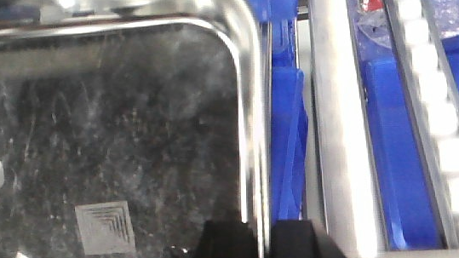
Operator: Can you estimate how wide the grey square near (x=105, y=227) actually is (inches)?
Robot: It measures about 0.8in.
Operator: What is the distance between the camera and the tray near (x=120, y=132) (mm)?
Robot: The camera is 163mm from the tray near (x=120, y=132).
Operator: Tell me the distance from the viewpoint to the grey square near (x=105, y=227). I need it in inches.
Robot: The camera is 6.1in from the grey square near (x=105, y=227).
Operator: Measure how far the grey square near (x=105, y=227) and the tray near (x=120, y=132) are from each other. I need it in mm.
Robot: Roughly 36mm.
